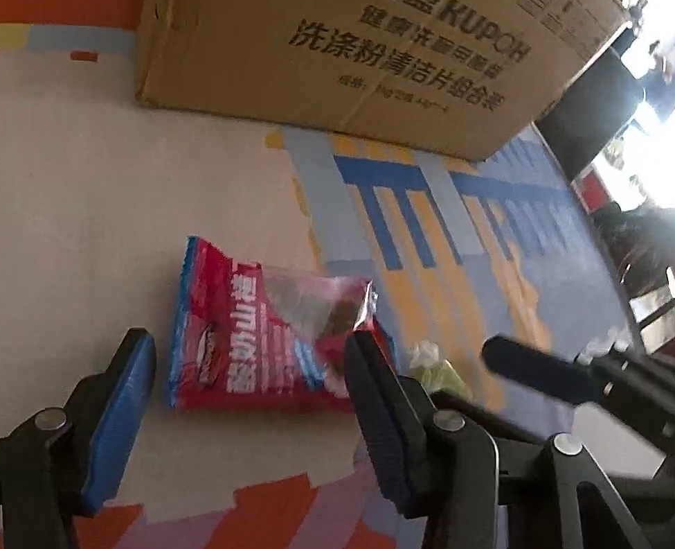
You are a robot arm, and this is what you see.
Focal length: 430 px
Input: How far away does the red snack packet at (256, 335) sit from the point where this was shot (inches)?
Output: It's roughly 4.8 in from the lens.
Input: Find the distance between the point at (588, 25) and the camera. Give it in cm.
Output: Approximately 16.7 cm.
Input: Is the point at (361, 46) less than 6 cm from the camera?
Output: No.
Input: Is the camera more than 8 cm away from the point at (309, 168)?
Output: Yes.
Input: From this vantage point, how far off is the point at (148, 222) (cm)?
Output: Around 13.6 cm.
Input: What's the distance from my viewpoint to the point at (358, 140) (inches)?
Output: The point at (358, 140) sits about 8.6 in away.
